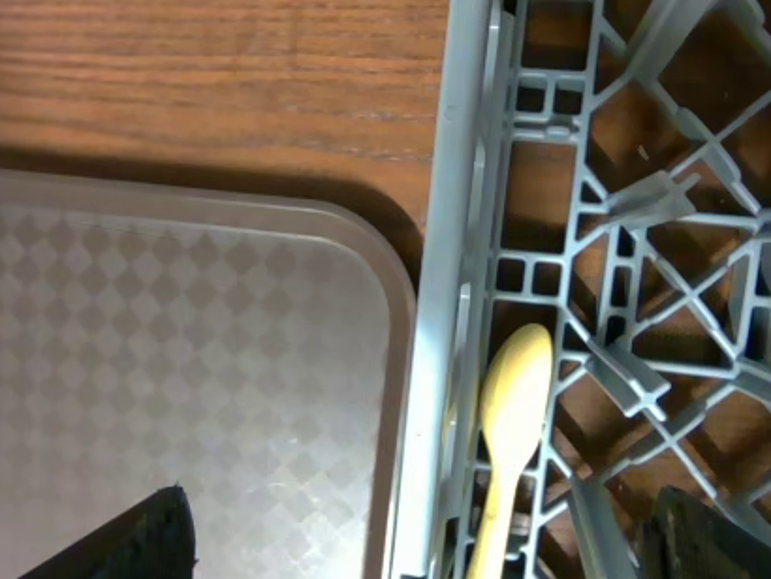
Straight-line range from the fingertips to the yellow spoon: 5.0 in.
